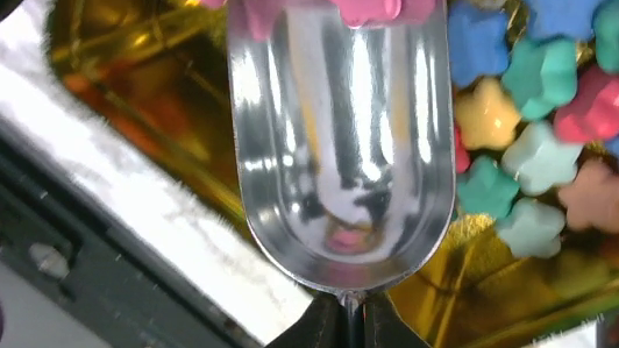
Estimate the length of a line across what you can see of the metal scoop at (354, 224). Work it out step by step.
True size ≈ 5.1 cm
Opposite edges: (251, 231), (449, 218)
Apparent size = sqrt((449 - 251)^2 + (231 - 218)^2) = 198 px
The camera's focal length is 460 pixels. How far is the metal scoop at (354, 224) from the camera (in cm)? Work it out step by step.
Distance from the camera = focal length * true size / apparent size = 460 * 5.1 / 198 = 11.8 cm
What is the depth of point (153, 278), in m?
0.312
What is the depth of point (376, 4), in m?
0.112
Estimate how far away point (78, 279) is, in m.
0.337
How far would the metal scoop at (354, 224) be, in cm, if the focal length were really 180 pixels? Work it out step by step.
Distance from the camera = focal length * true size / apparent size = 180 * 5.1 / 198 = 4.6 cm
